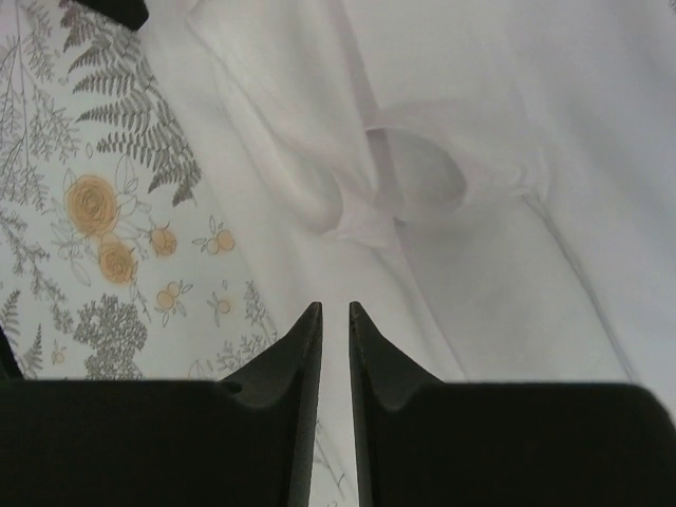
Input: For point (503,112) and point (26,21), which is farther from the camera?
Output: Point (26,21)
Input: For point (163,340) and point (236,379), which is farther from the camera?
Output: Point (163,340)
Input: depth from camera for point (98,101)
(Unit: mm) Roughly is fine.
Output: 261 millimetres
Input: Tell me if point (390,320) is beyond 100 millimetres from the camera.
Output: Yes
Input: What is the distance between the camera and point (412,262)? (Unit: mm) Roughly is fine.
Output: 236 millimetres
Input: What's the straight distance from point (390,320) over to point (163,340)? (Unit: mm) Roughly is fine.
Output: 154 millimetres
